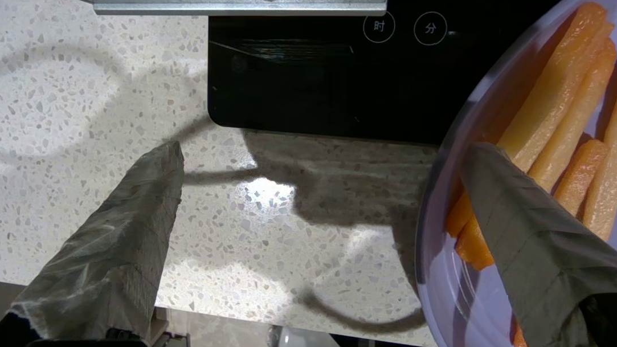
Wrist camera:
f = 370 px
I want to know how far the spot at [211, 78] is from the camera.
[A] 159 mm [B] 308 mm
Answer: A
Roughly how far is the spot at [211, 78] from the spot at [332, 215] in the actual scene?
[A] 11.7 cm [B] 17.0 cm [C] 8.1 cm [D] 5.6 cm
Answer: C
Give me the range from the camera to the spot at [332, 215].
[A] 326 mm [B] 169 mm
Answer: B
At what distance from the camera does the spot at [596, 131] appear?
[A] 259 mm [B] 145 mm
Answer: B
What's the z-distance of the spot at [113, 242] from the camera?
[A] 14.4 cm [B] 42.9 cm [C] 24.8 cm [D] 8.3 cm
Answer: D
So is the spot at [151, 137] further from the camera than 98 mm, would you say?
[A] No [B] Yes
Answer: B
